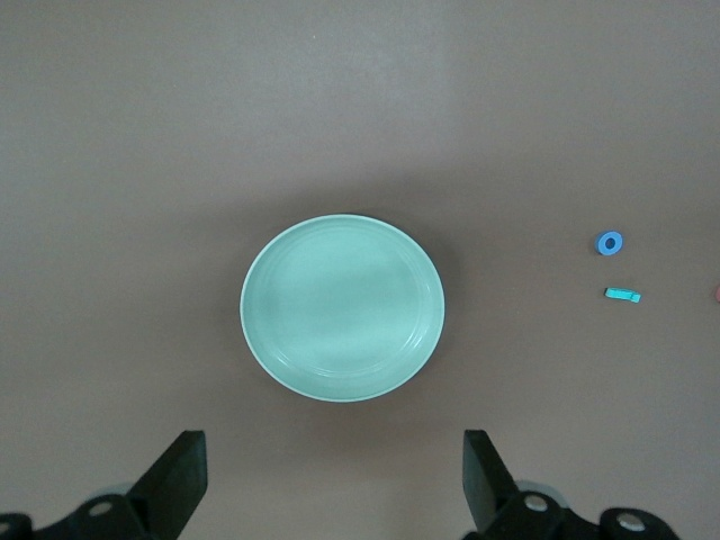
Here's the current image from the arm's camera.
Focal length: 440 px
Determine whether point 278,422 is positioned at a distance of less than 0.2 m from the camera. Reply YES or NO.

NO.

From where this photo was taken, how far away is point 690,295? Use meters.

About 0.463 m.

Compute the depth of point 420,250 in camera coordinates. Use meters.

About 0.406 m.

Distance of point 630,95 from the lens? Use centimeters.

About 39.8 cm.

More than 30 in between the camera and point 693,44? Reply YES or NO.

NO.

